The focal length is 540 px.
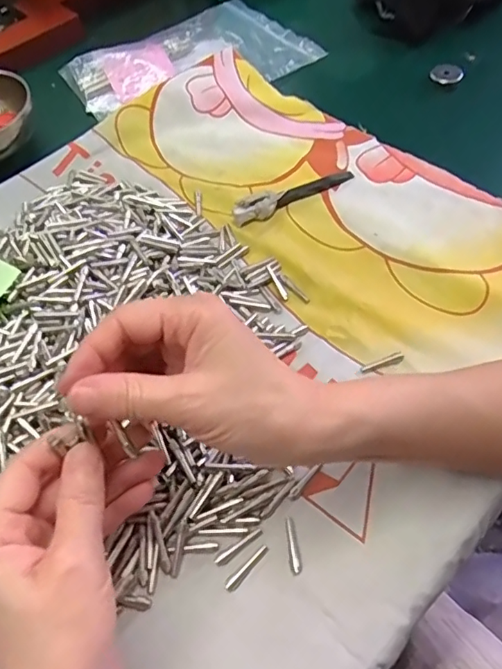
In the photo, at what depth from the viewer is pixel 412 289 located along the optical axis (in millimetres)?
376

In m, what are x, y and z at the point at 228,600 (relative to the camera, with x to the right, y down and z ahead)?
(-0.012, 0.137, 0.276)

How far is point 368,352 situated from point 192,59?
1.276 ft

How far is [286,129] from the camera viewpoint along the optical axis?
487mm

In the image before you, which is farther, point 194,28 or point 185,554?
point 194,28

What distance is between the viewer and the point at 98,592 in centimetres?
20.5

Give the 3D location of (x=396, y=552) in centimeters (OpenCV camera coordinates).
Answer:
(7.7, 11.6, 28.5)

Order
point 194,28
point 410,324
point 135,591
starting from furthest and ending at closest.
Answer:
point 194,28 > point 410,324 > point 135,591

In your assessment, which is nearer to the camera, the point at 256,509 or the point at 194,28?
the point at 256,509

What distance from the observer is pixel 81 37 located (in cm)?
58.4

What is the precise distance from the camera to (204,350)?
8.94 inches

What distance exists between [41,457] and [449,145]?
96.3 centimetres

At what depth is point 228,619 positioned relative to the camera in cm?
27.1

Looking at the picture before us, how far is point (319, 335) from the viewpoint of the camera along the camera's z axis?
0.362 meters

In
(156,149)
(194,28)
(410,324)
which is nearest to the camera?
(410,324)

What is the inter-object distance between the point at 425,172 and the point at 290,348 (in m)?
0.204

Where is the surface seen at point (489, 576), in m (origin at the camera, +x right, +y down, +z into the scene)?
(0.364, 0.370, 0.820)

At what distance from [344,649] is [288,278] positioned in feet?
0.764

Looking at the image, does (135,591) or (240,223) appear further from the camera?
(240,223)

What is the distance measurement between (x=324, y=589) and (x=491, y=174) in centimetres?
93.1

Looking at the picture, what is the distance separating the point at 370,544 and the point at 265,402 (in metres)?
0.122

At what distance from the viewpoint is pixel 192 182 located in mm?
452

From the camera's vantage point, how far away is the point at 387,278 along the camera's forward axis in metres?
0.382
